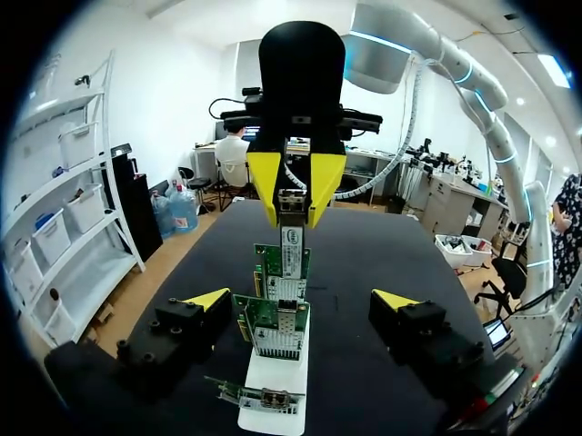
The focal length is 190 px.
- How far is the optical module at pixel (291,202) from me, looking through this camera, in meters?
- 0.129 meters
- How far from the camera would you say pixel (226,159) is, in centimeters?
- 187.7 centimeters
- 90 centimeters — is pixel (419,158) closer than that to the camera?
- nope
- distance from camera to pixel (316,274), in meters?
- 0.381 meters
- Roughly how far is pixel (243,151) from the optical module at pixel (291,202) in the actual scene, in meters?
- 1.970 meters
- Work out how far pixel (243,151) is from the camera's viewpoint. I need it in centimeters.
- 185.9 centimeters
